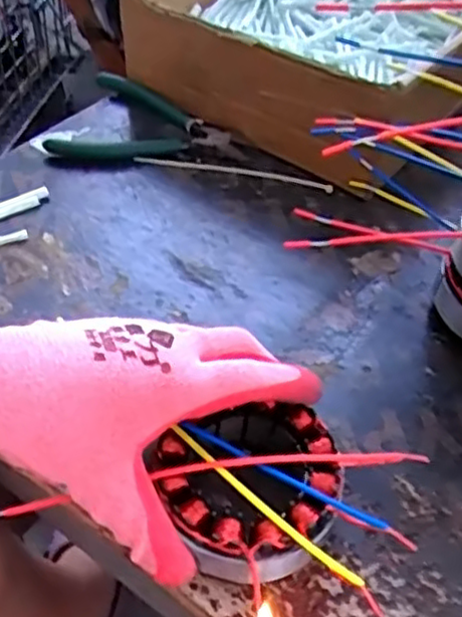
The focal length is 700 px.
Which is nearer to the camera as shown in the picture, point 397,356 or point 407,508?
point 407,508

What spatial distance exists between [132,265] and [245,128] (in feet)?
0.54

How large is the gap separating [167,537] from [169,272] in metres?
0.19

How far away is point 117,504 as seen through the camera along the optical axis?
279mm

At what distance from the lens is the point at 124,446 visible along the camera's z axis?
278 millimetres

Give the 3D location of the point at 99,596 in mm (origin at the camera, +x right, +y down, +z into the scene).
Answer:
(-115, 253, 618)

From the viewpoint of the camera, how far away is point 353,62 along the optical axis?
1.834 ft

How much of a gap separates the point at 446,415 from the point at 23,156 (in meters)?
0.34

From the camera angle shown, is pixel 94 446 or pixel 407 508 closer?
pixel 94 446

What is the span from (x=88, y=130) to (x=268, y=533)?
362 millimetres

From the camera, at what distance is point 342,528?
0.33m

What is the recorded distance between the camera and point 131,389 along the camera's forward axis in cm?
27.3

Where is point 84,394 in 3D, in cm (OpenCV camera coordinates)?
(-5.6, 3.3, 26.6)

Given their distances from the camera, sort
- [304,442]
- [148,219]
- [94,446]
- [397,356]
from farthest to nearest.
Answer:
[148,219] > [397,356] > [304,442] > [94,446]

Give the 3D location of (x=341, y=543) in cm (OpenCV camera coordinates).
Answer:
(5.2, 11.0, 32.9)

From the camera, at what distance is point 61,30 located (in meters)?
1.38

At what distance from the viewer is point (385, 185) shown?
0.50 m

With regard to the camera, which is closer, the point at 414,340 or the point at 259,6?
the point at 414,340

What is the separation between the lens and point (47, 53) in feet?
4.39

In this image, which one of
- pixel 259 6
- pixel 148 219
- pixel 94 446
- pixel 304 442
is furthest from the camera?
pixel 259 6

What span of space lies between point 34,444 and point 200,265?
0.20m

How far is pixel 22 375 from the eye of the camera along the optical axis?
10.28 inches

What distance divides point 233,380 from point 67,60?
1307mm
